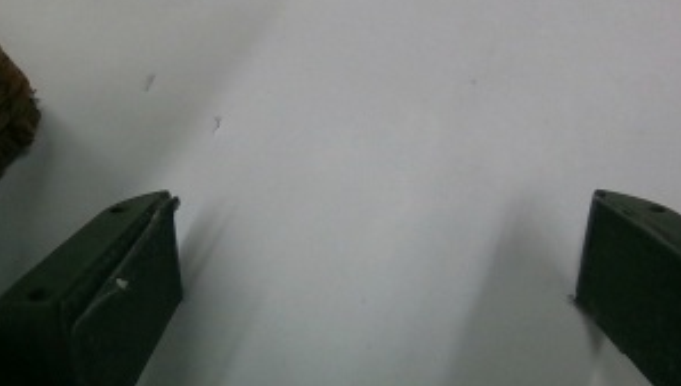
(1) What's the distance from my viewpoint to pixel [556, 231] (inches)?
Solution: 4.1 in, roughly.
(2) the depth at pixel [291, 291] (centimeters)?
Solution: Looks like 9.9 cm.
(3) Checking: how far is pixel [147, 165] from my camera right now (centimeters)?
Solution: It's roughly 11.1 cm from the lens.
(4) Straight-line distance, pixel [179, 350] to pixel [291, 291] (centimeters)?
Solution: approx 2.4 cm
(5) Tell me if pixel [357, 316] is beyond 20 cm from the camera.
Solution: No
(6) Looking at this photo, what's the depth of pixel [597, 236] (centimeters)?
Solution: 8.3 cm.
